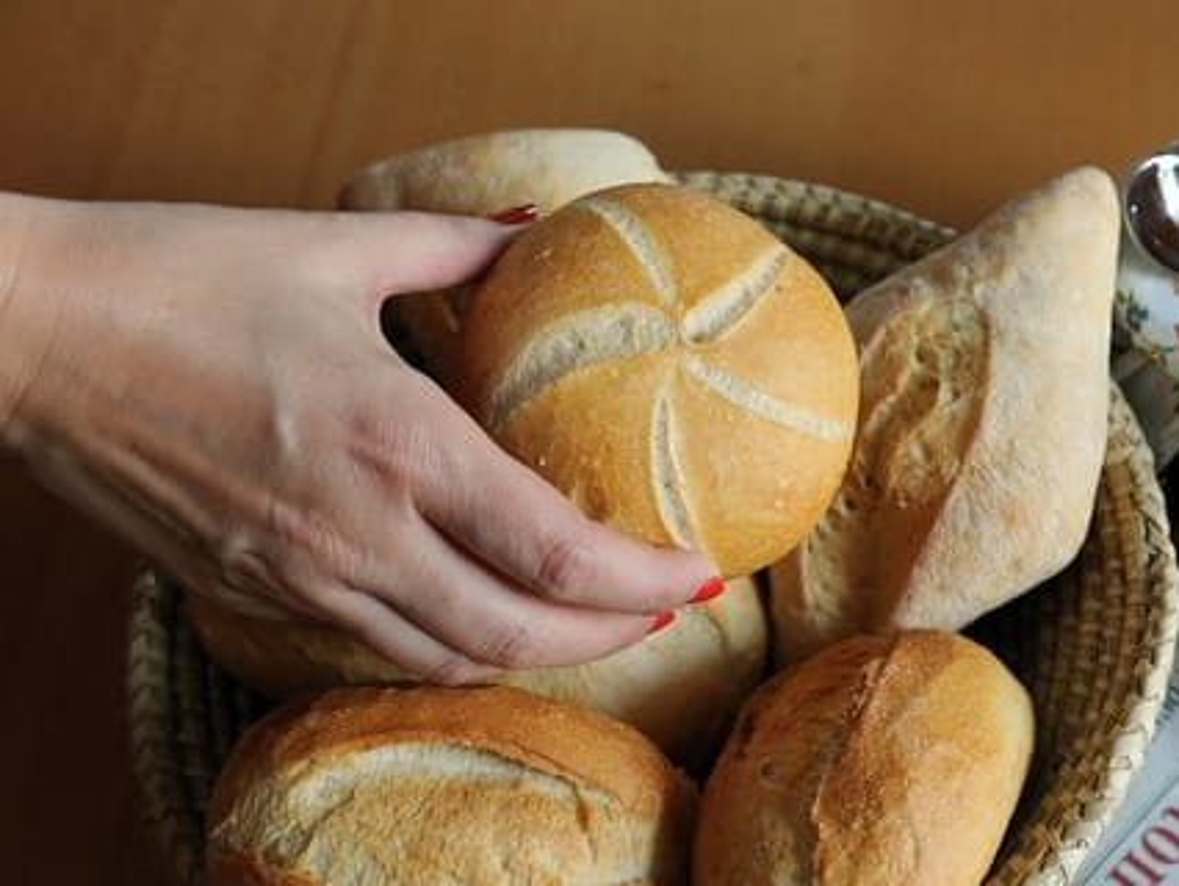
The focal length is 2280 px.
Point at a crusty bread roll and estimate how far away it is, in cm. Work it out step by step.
Position in the image: (613, 685)
Endpoints: (203, 646), (756, 679)
Size in pixels = √((756 - 203)² + (679 - 646)²) = 554 px
True size ≈ 12.6 cm
Depth = focal length · true size / size in pixels = 2280 · 12.6 / 554 = 51.9 cm
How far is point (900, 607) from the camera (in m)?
0.516
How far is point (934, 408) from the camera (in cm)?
52.1
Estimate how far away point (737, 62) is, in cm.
64.6
